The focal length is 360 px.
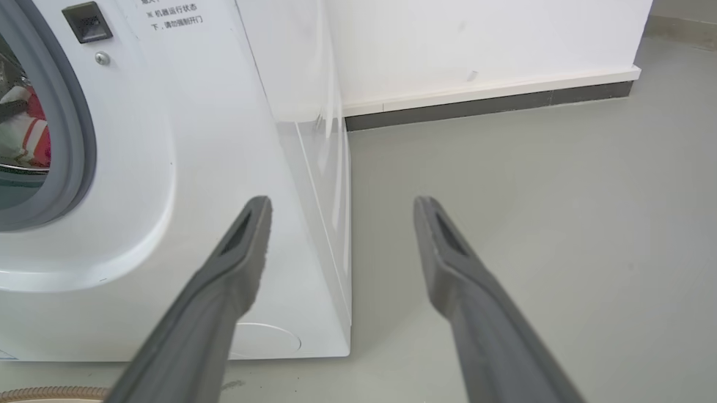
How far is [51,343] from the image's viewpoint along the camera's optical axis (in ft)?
1.570

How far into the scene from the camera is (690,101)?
2.717ft

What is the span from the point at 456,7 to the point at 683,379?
0.705m

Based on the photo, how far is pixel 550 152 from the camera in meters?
0.780

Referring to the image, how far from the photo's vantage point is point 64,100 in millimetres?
235

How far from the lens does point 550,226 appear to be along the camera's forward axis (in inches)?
25.42

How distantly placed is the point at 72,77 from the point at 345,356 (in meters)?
0.442

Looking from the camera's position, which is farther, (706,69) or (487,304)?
(706,69)

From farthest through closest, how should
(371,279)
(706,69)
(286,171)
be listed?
1. (706,69)
2. (371,279)
3. (286,171)

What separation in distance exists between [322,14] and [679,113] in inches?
31.73

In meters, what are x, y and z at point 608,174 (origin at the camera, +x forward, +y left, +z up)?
(0.712, -0.478, 0.052)

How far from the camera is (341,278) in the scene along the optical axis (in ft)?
1.510

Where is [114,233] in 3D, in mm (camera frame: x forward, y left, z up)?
(340, 241, -31)

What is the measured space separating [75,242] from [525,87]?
88.8 cm

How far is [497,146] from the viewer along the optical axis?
32.06 inches

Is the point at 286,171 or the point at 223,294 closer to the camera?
the point at 223,294

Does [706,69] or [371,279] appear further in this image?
[706,69]

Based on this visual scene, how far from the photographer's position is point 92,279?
368 mm

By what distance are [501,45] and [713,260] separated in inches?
21.11

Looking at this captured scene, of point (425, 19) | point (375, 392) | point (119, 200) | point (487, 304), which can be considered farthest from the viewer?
point (425, 19)

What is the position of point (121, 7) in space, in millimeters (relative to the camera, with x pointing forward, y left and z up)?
(180, 128, 105)

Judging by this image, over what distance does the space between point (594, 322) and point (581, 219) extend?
196 millimetres

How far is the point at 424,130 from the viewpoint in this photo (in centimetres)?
89.5
